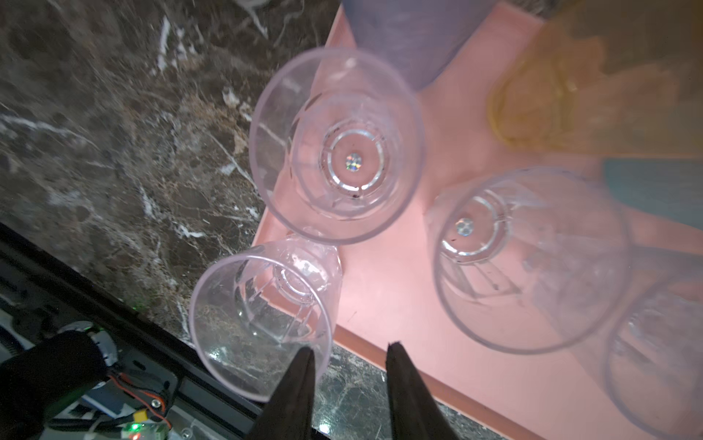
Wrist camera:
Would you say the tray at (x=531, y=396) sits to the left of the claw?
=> nope
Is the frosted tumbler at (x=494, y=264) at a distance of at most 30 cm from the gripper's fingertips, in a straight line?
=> yep
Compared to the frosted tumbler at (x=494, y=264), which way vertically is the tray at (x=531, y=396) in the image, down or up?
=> down
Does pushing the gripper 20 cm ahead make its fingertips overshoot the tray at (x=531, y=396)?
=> yep
